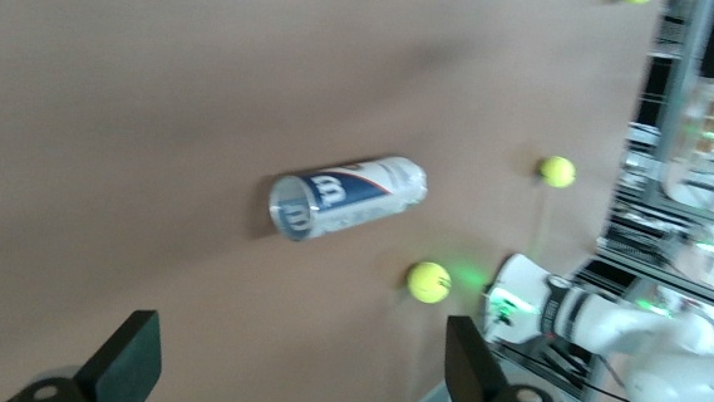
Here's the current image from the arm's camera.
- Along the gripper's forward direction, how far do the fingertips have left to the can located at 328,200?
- Around 392 mm to go.
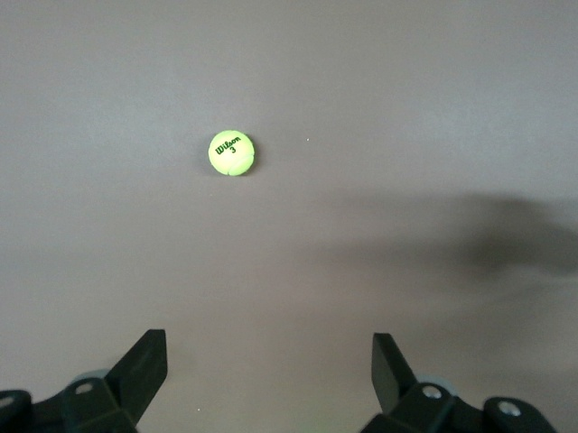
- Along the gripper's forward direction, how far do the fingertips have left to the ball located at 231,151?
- Around 361 mm to go.
